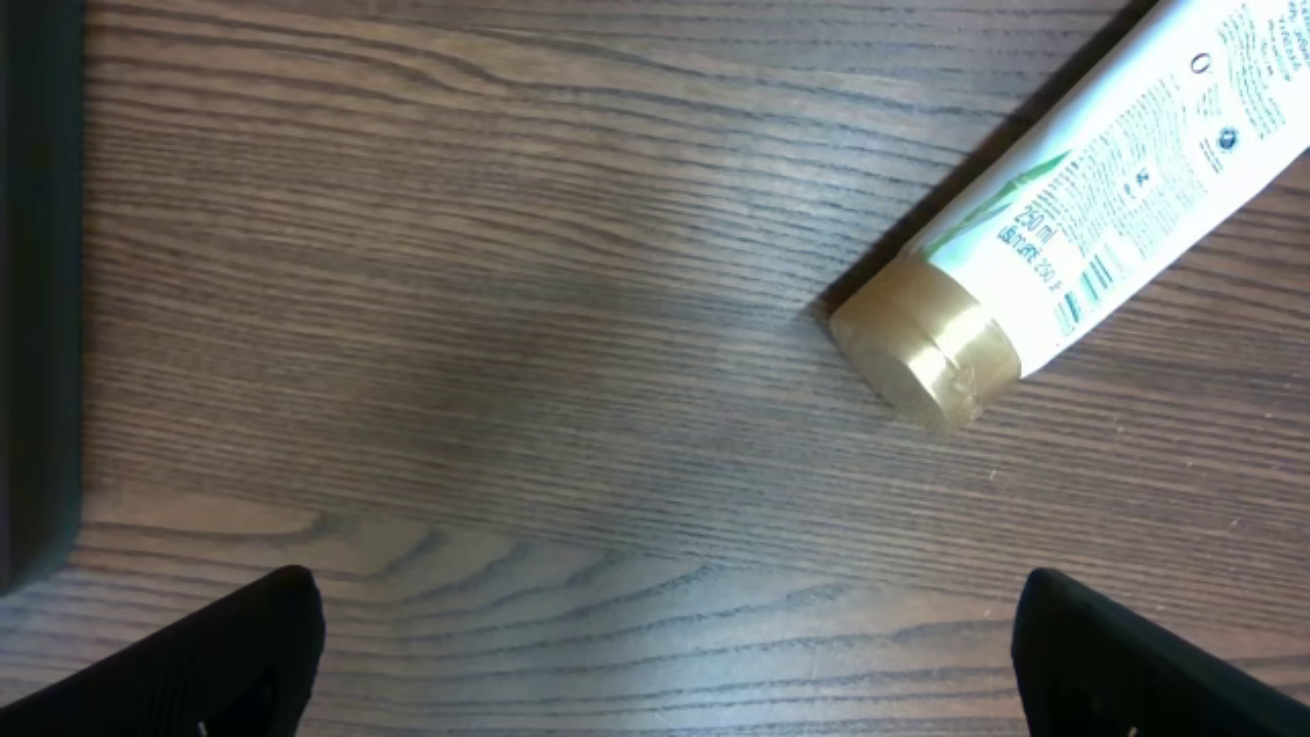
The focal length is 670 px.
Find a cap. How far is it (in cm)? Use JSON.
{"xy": [926, 344], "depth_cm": 17.0}
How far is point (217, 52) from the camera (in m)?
0.208
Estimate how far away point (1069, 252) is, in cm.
17.0
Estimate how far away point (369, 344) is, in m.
0.222
